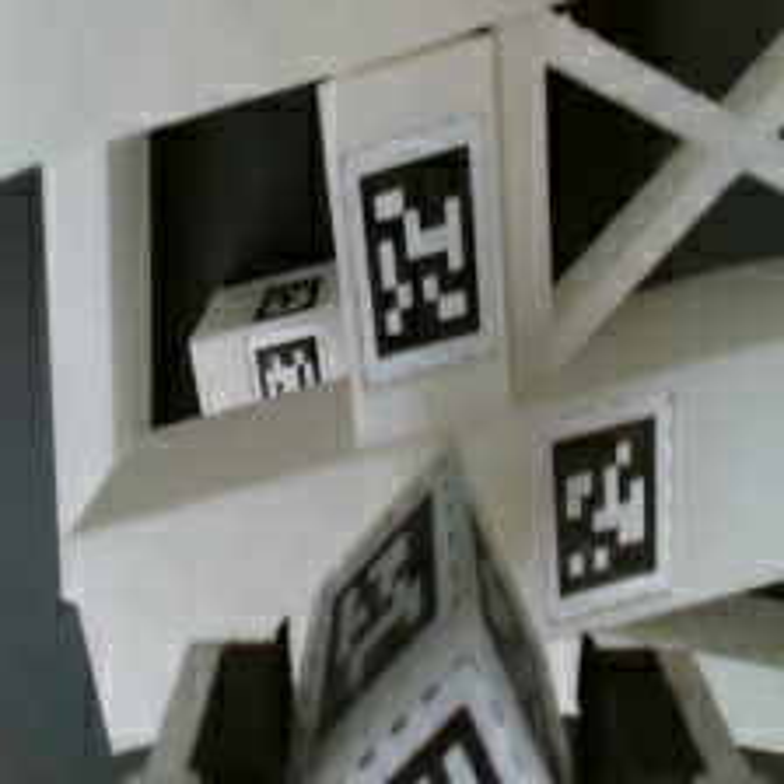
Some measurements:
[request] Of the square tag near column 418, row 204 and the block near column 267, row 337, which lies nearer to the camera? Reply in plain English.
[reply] The nearer one is the square tag.
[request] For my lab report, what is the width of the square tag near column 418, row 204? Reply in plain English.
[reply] The square tag near column 418, row 204: about 2.4 centimetres.
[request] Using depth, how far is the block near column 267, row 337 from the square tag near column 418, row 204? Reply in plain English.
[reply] About 8.3 centimetres, straight-line.
